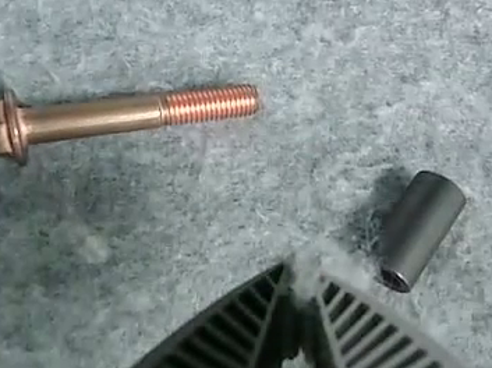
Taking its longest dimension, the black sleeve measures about 4 cm.
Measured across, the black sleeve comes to 2 cm.
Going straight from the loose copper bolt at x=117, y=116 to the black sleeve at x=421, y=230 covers 9 cm.
